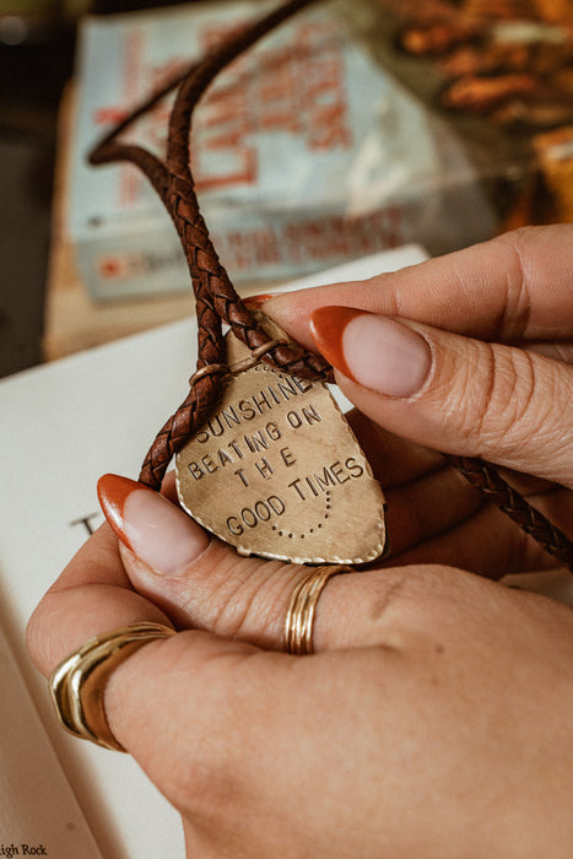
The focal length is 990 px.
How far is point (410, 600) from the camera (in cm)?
15.8
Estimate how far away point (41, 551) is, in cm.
21.0
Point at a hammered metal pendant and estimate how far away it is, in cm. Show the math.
Pixel: (281, 471)
Edges: (222, 395), (362, 562)
Size in pixels = √((362 − 222)² + (562 − 395)²) = 218 px
Real size ≈ 3.9 cm
Depth = focal length × real size ÷ size in pixels = 990 × 3.9 ÷ 218 = 17.7 cm
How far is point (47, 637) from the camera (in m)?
0.166
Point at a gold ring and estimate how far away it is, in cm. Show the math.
Pixel: (95, 677)
Edges: (66, 729), (131, 624)
Size in pixels = √((131 − 66)² + (729 − 624)²) = 123 px
Real size ≈ 2.0 cm
Depth = focal length × real size ÷ size in pixels = 990 × 2.0 ÷ 123 = 16.1 cm
